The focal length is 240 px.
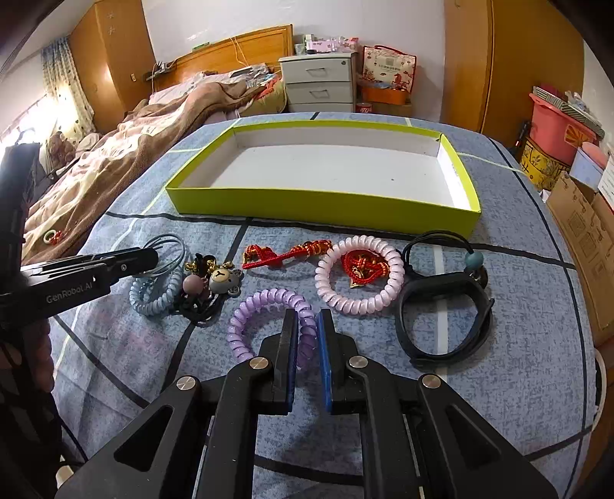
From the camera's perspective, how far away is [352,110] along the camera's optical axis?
1129 millimetres

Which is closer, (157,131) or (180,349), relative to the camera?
(180,349)

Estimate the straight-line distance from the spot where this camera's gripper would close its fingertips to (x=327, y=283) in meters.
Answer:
0.027

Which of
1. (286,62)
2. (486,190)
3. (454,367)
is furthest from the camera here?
(286,62)

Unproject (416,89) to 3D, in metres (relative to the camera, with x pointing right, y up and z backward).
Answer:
(0.783, 1.182, -1.208)

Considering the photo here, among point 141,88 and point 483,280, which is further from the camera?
point 141,88

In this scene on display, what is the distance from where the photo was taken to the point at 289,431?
0.096 meters

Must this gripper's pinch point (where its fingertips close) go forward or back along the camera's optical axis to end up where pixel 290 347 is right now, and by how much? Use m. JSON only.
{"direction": "back", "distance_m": 0.043}

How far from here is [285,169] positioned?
0.789 ft

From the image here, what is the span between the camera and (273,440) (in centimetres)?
9.3

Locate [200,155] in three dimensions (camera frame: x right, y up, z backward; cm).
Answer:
(-12.2, 11.9, -23.7)

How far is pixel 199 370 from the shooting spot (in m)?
0.118

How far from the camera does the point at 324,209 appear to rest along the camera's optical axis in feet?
0.550

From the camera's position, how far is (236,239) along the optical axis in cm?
18.4

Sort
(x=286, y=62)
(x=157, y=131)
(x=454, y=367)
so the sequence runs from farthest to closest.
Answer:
(x=286, y=62), (x=157, y=131), (x=454, y=367)

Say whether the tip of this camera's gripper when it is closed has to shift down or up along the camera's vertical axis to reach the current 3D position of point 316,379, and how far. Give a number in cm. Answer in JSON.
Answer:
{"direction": "down", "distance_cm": 2.8}

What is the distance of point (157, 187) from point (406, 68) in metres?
1.551

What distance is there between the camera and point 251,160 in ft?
0.870

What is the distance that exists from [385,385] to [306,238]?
0.413 feet

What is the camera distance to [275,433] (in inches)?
3.75

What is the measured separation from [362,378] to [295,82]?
141.0cm

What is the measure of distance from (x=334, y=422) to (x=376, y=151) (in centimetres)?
26.7

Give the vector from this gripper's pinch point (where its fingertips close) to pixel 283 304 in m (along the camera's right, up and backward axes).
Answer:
(-0.015, 0.008, -0.013)

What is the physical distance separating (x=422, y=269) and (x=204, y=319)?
0.148m

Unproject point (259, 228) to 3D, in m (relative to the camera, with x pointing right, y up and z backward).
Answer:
(-0.037, 0.024, -0.188)

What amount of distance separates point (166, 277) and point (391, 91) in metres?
1.574

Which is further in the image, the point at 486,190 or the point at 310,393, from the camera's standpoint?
the point at 486,190
